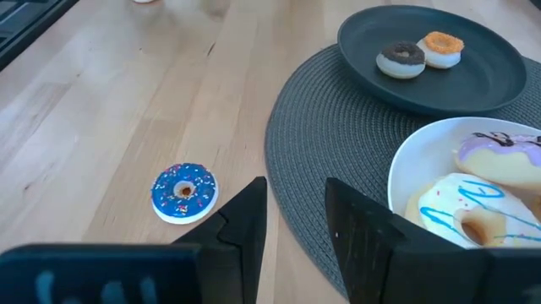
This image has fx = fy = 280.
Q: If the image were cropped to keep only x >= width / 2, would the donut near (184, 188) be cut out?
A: yes
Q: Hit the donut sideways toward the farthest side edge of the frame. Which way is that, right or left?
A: right
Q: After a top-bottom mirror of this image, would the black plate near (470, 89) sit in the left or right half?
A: right
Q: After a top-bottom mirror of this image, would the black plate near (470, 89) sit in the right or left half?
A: right
